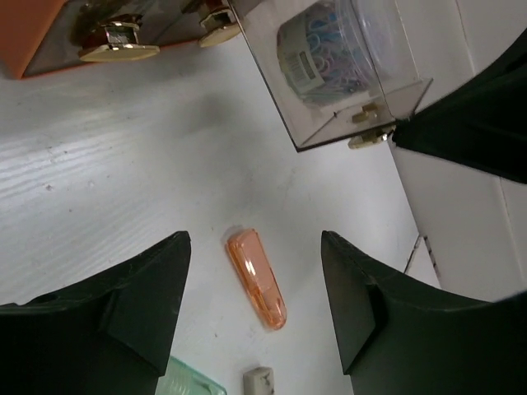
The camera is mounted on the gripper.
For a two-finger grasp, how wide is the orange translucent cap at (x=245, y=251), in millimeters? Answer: 25
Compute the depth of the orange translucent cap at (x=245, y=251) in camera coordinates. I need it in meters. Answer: 0.237
